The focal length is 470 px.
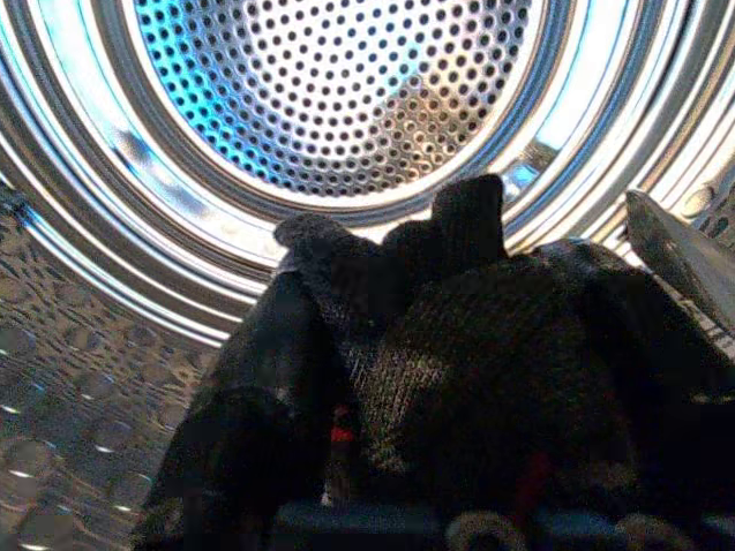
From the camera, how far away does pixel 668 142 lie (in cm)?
34.0

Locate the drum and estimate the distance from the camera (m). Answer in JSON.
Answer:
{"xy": [334, 104], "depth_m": 0.413}

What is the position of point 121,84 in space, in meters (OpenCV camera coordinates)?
(-0.209, -0.162, 0.393)

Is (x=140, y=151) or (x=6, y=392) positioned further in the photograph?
(x=140, y=151)

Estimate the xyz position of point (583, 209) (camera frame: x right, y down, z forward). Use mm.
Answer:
(178, -55, 383)

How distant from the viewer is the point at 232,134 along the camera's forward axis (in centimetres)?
42.8

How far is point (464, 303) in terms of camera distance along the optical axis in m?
0.068

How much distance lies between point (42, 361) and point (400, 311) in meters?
0.383

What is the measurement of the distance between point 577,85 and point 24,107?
436mm

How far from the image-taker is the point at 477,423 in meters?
0.066

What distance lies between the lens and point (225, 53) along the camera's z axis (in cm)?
40.0

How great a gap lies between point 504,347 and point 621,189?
35.8 centimetres

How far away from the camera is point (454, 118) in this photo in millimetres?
407

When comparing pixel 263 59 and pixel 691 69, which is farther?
pixel 263 59

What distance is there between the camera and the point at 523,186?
405mm

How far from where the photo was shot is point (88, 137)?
0.390 meters

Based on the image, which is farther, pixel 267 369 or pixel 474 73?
pixel 474 73

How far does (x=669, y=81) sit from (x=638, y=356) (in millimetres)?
351
